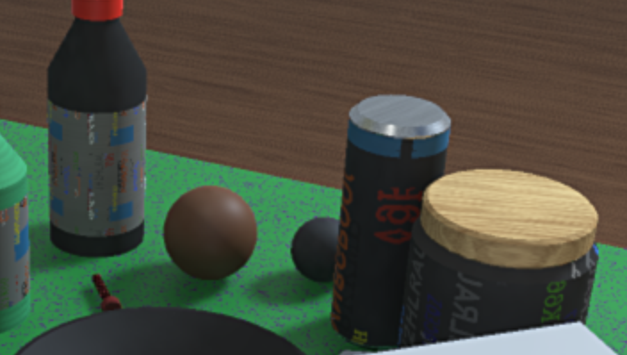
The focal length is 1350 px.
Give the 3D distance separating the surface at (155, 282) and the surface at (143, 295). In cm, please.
Approximately 1.7 centimetres
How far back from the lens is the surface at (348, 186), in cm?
Approximately 72.5 centimetres
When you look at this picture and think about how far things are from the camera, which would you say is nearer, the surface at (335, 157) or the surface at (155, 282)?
The surface at (155, 282)
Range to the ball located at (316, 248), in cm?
Approximately 79.8 centimetres
